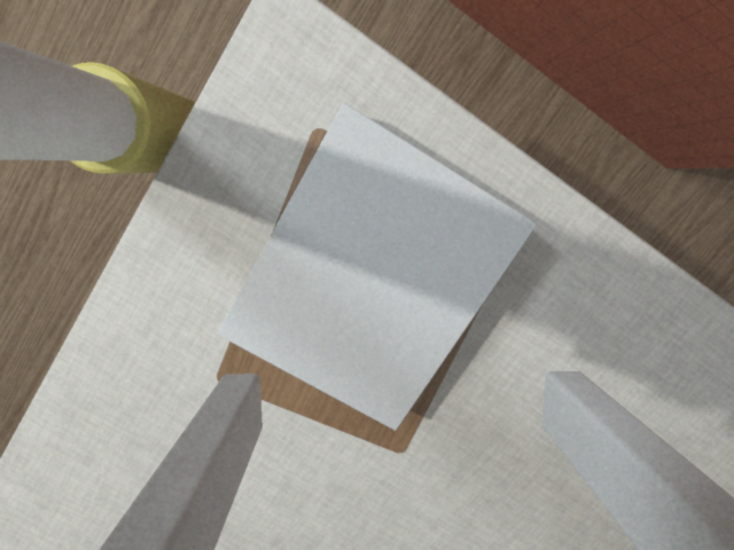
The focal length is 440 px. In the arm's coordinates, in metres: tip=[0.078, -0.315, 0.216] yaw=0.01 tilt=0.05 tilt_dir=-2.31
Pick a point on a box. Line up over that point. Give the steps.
Box: at (374, 269)
Going straight down, the gripper lands at: (383, 259)
Offset right in the image ≈ -0.007 m
Offset up in the image ≈ -0.009 m
Image right, in the arm's axes = (cos(yaw), sin(yaw)) = (cos(0.01), sin(0.01)) = (1.000, 0.010)
Image up, in the arm's axes = (-sin(yaw), cos(yaw)) = (-0.010, 1.000)
Move = offset right × image right + offset up × image up = -0.007 × (1.000, 0.010) + (-0.009) × (-0.010, 1.000) = (-0.007, -0.009) m
Target = tip + move = (0.078, -0.315) + (-0.007, -0.009) = (0.071, -0.324) m
Distance to move = √((-0.007)² + (-0.009)²) = 0.011 m
Lined up to begin with (within 0.02 m)? 0.011 < 0.02, so yes
